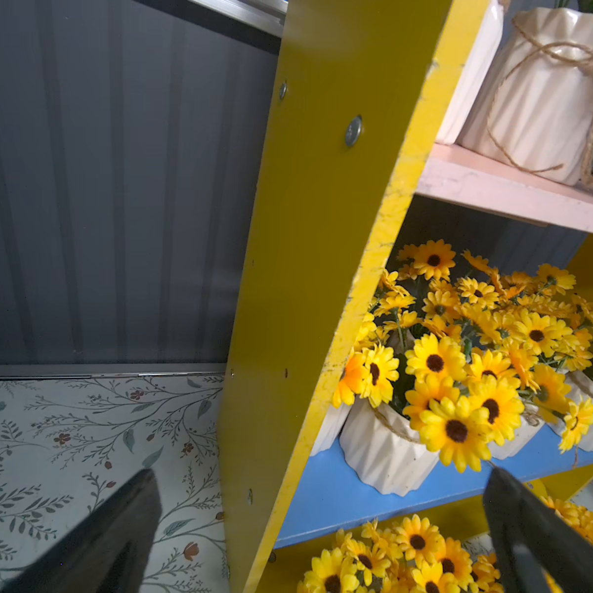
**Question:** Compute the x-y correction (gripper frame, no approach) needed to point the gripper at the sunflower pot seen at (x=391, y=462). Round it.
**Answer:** right: 0.06 m, down: 0.16 m

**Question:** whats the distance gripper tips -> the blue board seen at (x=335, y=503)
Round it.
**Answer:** approx. 0.22 m

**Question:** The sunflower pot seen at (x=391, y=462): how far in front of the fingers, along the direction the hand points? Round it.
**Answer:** approx. 0.13 m

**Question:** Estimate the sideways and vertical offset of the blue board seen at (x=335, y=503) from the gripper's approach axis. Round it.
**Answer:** right: 0.01 m, down: 0.19 m

